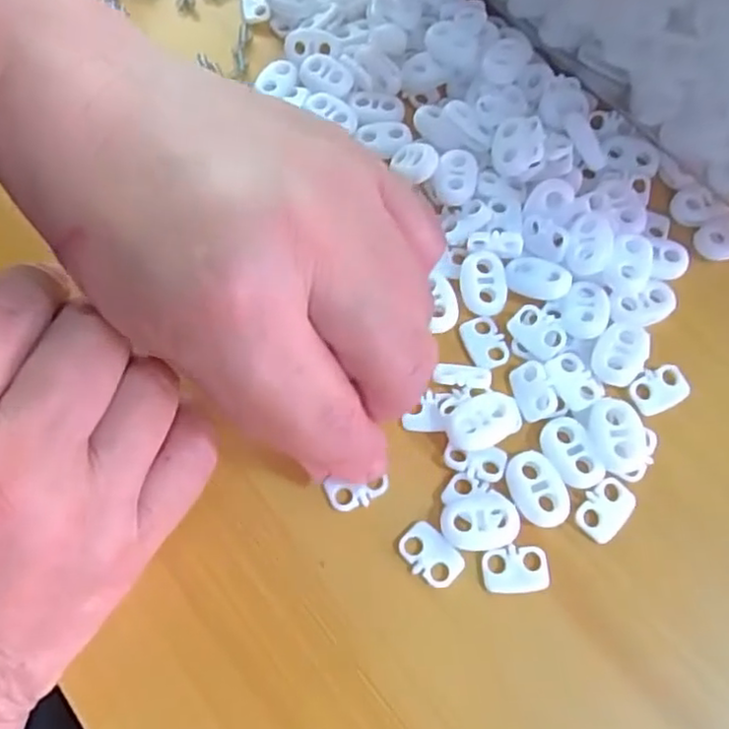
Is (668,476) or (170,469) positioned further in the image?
(668,476)

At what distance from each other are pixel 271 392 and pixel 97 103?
3.04 inches

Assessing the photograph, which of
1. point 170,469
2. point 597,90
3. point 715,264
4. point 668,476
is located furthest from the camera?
point 597,90

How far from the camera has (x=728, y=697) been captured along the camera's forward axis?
0.176 m

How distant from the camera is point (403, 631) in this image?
0.606ft

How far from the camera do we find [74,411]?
0.517ft

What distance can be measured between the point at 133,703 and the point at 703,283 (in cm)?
22.0

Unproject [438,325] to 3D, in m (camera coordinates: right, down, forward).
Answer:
(0.024, -0.013, 0.216)

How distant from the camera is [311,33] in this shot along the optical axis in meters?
0.263

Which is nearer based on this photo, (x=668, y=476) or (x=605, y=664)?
(x=605, y=664)

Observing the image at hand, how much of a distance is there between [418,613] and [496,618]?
2.2cm

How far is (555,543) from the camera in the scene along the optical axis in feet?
0.627

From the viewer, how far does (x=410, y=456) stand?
0.668 feet

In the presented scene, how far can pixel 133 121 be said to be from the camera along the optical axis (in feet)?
0.493

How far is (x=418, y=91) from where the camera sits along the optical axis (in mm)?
257

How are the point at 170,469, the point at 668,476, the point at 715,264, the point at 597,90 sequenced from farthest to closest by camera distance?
the point at 597,90 > the point at 715,264 > the point at 668,476 > the point at 170,469

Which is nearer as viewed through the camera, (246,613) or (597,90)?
(246,613)

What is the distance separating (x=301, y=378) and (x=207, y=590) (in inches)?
3.16

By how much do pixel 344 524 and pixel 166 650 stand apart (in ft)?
0.194

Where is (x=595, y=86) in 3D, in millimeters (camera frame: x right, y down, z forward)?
(88, -106, 252)

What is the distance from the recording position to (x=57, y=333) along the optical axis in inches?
6.52

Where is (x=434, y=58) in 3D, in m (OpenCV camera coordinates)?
(0.027, -0.117, 0.254)

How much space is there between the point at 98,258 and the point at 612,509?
0.506ft
